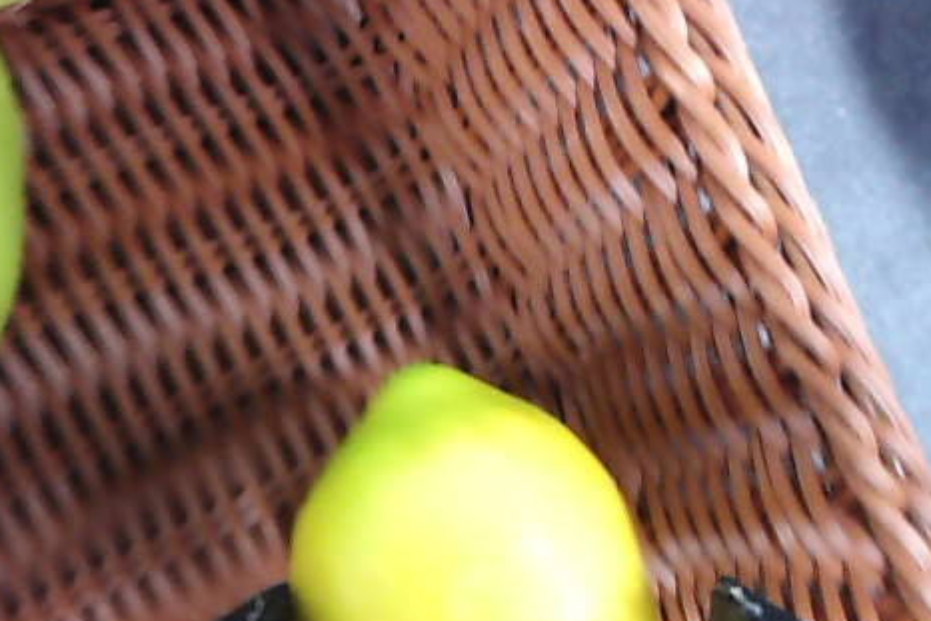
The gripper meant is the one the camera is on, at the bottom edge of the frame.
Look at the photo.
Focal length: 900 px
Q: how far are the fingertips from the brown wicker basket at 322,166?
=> Approximately 10 centimeters.
